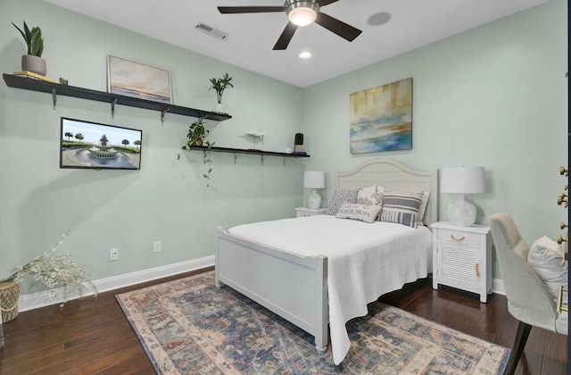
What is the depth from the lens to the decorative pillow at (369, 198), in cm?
338.9
